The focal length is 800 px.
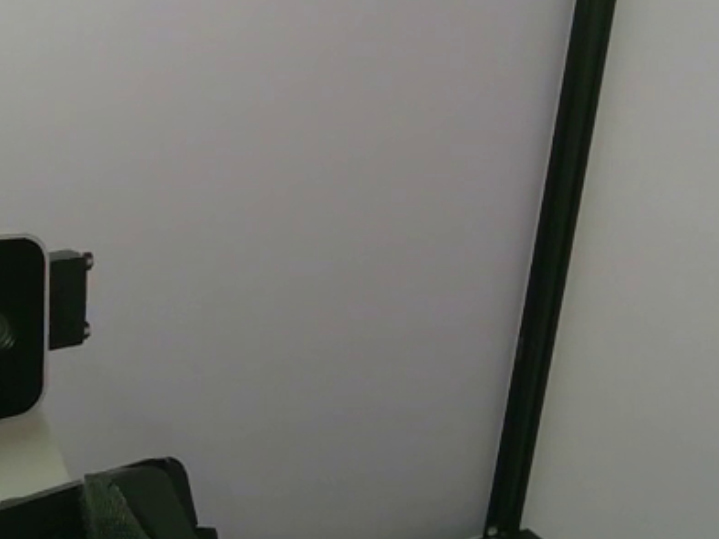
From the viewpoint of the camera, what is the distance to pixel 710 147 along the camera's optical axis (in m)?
0.77

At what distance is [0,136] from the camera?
563 mm

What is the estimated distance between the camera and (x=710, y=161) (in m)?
0.77

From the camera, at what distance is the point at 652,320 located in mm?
829

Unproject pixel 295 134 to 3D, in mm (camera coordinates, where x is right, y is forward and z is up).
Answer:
(-59, 705, 122)

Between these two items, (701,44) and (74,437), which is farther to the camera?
(701,44)

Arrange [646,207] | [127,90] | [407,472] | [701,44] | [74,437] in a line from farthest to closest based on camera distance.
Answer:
[407,472] > [646,207] > [701,44] > [74,437] > [127,90]

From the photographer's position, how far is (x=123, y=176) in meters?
0.62

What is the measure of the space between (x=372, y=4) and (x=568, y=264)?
1.234ft

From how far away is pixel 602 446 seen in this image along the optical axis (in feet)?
2.92

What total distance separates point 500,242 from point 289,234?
266 millimetres

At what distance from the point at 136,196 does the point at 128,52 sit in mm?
117

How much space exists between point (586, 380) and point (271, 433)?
1.160 feet

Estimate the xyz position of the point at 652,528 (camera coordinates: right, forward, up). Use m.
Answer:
(0.288, 0.843, -0.257)

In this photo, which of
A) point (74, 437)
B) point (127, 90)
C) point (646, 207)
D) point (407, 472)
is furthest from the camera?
point (407, 472)

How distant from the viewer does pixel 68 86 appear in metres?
0.58

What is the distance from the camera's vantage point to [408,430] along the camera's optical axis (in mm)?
886

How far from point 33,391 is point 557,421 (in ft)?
2.72

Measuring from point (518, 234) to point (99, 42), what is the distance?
50.6 cm

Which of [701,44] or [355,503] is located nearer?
[701,44]

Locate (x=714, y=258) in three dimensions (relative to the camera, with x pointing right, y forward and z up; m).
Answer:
(0.324, 0.771, 0.012)

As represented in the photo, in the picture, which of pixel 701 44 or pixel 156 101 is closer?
pixel 156 101

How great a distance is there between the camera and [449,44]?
77.4 centimetres
